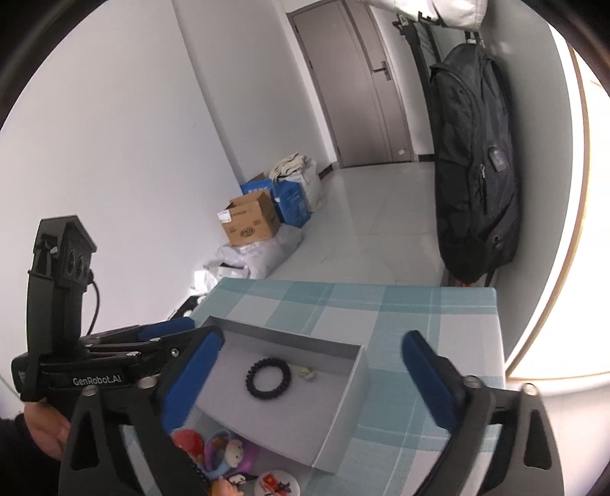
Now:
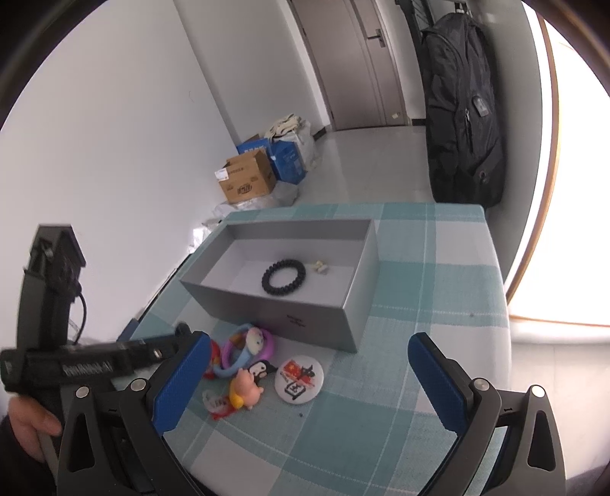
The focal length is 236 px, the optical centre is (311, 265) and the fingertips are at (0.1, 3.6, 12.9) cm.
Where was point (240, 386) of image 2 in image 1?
[220, 493]
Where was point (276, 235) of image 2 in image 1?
[261, 337]
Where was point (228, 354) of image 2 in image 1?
[211, 455]
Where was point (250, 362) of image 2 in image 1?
[229, 473]
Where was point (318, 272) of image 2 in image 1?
[305, 379]
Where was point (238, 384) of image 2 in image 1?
[219, 493]
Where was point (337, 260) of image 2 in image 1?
[325, 368]
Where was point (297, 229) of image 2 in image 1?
[282, 337]
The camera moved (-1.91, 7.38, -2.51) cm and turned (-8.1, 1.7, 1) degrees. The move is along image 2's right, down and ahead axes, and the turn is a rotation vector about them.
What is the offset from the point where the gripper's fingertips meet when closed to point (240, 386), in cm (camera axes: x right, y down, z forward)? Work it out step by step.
Same point in image 1: (220, 493)
Lens distortion: too large to triangulate
Depth ≈ 15.7 cm
Right of the camera ≈ -5.3 cm
Down from the camera ≈ 9.2 cm
From the fingertips = (right, down, depth) - fingertips = (-5.3, 9.2, 15.7) - (0.1, 3.6, 12.9) = (-5.4, 5.6, 2.8) cm
Would the fingertips close on that exact spot? no
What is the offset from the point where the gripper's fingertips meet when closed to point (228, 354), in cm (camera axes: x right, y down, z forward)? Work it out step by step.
Same point in image 1: (211, 455)
Lens distortion: too large to triangulate
Depth ≈ 19.7 cm
Right of the camera ≈ -7.6 cm
Down from the camera ≈ 8.2 cm
From the fingertips = (right, down, depth) - fingertips = (-7.6, 8.2, 19.7) - (0.1, 3.6, 12.9) = (-7.7, 4.6, 6.8) cm
Would the fingertips close on that exact spot? no
